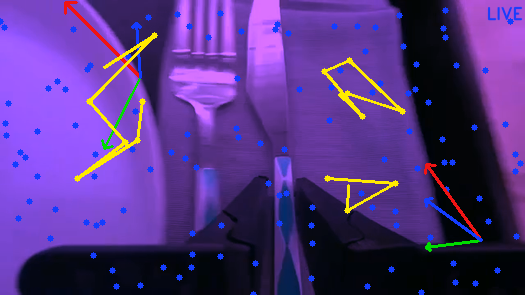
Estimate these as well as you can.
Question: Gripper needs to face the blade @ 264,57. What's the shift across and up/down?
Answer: left by 0.9 centimeters, up by 5.1 centimeters

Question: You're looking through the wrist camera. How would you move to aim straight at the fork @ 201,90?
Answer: left by 3.7 centimeters, up by 3.7 centimeters

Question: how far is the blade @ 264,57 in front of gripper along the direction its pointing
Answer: 3.6 centimeters

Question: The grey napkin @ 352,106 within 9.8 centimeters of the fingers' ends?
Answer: yep

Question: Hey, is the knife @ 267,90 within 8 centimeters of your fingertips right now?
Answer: yep

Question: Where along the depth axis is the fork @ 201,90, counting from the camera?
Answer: 12.0 centimeters

